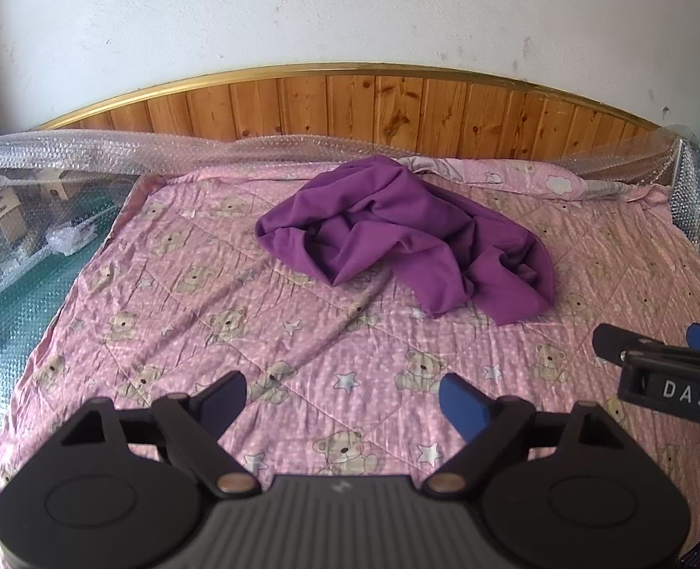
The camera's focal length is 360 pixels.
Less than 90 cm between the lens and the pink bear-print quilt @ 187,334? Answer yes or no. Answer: Yes.
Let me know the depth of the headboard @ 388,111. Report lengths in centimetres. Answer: 64 cm.
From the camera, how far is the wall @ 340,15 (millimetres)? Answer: 498 mm.
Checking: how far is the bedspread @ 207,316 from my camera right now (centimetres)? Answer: 46 cm.
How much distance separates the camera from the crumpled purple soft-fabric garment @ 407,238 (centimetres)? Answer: 42 cm.
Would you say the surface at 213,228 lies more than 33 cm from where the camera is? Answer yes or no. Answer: Yes.
